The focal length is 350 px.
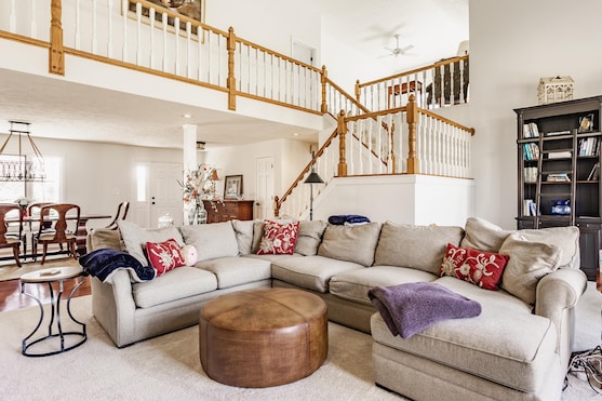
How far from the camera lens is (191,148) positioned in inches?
245

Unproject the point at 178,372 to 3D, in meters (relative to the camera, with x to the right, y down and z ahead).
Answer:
(-0.80, 1.13, 2.34)

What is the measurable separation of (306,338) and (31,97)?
4602 mm

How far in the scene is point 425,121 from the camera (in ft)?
15.5

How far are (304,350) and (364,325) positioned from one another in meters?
0.85

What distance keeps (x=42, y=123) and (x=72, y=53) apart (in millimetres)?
3001

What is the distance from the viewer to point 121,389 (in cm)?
216

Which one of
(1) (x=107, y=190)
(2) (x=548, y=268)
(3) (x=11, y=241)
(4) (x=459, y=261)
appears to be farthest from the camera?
(1) (x=107, y=190)

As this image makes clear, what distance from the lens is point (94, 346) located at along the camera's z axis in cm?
277

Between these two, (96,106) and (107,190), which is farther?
(107,190)

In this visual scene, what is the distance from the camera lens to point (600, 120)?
4100 millimetres

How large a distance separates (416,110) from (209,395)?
152 inches

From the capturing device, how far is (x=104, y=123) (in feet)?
19.8

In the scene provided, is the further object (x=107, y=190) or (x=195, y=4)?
(x=107, y=190)

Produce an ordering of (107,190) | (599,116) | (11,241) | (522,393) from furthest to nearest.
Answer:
(107,190), (11,241), (599,116), (522,393)

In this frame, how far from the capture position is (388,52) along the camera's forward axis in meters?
9.47

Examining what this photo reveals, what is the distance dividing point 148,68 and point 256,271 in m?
2.94

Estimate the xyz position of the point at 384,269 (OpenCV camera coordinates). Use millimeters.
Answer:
(739, 611, 3063)

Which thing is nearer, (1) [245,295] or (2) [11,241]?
(1) [245,295]

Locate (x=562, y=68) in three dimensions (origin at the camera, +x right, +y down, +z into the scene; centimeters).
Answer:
(368, -186, 473)

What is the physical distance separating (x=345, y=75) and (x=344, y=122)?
4190mm

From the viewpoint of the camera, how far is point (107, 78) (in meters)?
4.08

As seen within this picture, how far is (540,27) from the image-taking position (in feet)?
16.1
